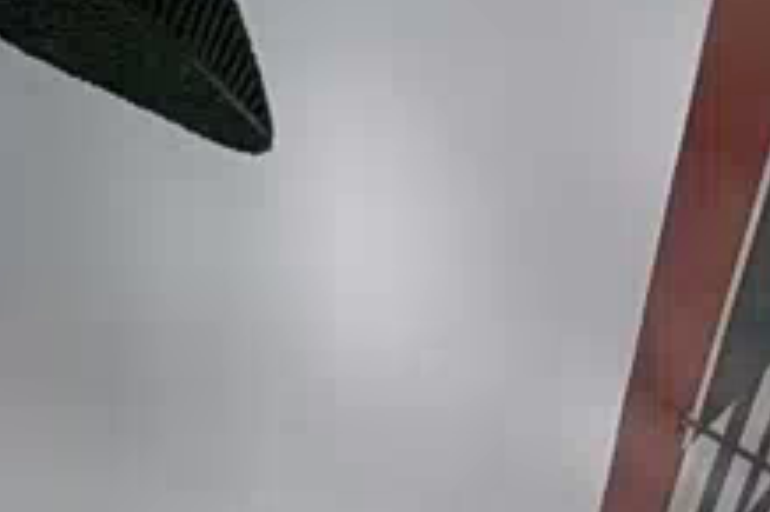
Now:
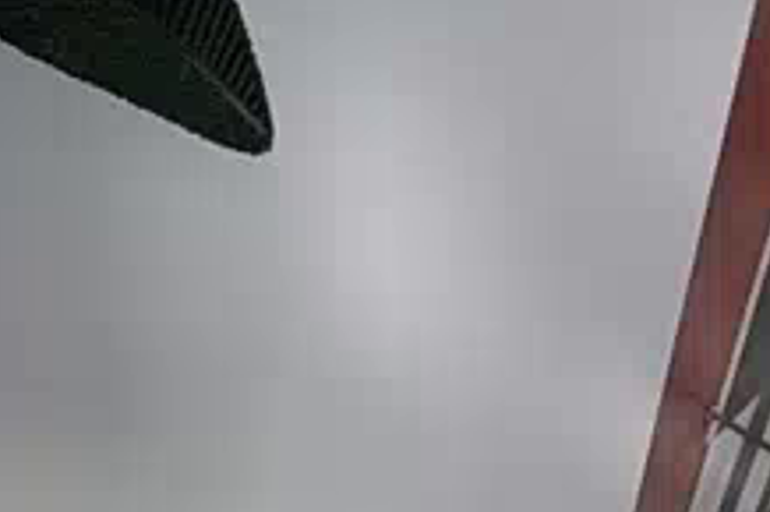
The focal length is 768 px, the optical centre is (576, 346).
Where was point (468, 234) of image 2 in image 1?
[431, 231]
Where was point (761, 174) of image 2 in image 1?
[735, 183]
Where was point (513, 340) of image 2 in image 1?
[477, 335]
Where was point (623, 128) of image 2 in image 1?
[582, 132]
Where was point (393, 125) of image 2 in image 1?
[357, 125]
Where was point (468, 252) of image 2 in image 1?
[431, 248]
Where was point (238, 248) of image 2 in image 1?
[207, 239]
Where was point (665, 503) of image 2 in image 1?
[642, 509]
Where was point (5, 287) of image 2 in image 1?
out of view
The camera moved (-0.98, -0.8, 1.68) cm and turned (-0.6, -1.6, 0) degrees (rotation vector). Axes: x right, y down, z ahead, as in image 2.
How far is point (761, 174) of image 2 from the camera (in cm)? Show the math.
In image 1: (735, 183)
Lens distortion: small
With the camera's turn undone = (735, 183) rotated by (0.6, 1.6, 0) degrees = (758, 174)
Disparity in x = 758 - 761 = -3 px, too small to triangulate
Depth ≈ 283.7 cm
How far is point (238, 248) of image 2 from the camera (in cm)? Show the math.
In image 1: (207, 239)
Lens distortion: small
With the camera's turn undone = (207, 239) rotated by (0.6, 1.6, 0) degrees = (233, 232)
Disparity in y = 232 - 248 = -16 px
Pixels from centre = 232 - 346 = -114 px
Depth = (focal length · move down - pixels from centre · move ahead) / disparity = (768 · (-0.8) - (-114) · 1.68) / (-16) = (-614.4 - (-191.52)) / (-16) = -422.88 / (-16) = 26.4 cm
